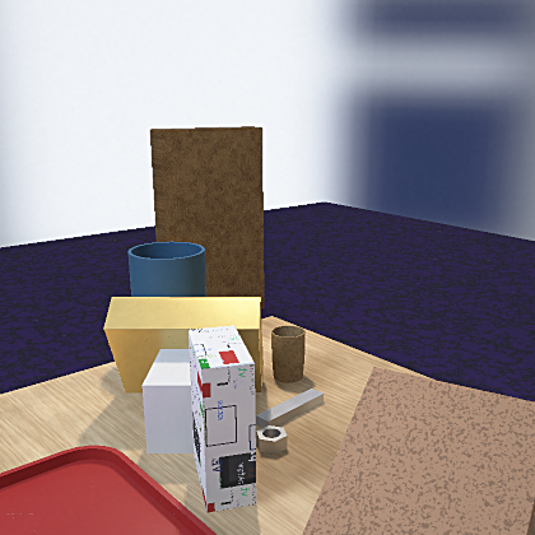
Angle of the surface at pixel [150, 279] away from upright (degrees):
0
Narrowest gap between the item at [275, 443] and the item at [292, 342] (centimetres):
12.0
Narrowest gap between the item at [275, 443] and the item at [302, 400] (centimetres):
1.4
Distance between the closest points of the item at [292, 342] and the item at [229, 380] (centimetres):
14.7
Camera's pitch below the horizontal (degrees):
15
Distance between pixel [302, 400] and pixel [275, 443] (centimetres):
9.0
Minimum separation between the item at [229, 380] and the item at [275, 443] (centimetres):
1.9
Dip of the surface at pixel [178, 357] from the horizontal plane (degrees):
0
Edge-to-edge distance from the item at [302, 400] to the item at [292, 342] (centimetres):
3.9
